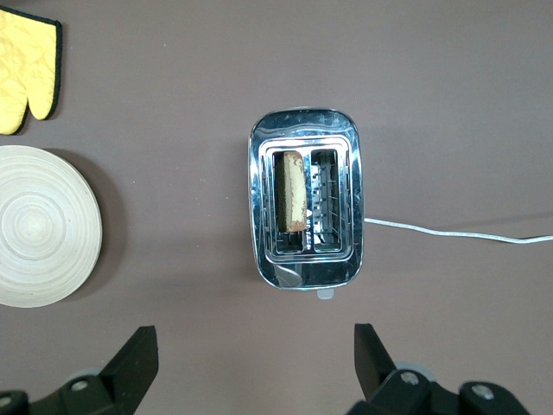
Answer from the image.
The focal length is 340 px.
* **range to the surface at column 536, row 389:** 64.3 centimetres
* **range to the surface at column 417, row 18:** 59.5 centimetres
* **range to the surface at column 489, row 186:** 61.4 centimetres
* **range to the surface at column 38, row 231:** 63.7 centimetres
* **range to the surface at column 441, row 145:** 61.1 centimetres
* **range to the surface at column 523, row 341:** 63.6 centimetres
